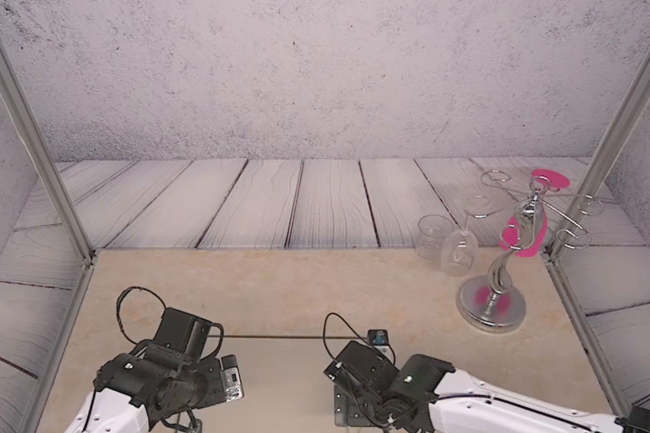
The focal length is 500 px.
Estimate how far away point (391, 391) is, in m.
0.58
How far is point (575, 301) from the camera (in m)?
1.20
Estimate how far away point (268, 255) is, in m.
1.24
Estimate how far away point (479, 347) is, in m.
1.06
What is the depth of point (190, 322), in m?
0.62
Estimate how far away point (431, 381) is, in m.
0.57
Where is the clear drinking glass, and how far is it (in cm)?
(430, 228), 121.9 cm
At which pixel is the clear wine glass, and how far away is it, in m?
(458, 249), 1.037 m
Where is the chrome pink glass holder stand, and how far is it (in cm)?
(484, 304), 111.8 cm
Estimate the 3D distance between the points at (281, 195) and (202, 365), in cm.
54.0
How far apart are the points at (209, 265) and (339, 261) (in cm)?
31.9
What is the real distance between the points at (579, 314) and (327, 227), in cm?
62.7
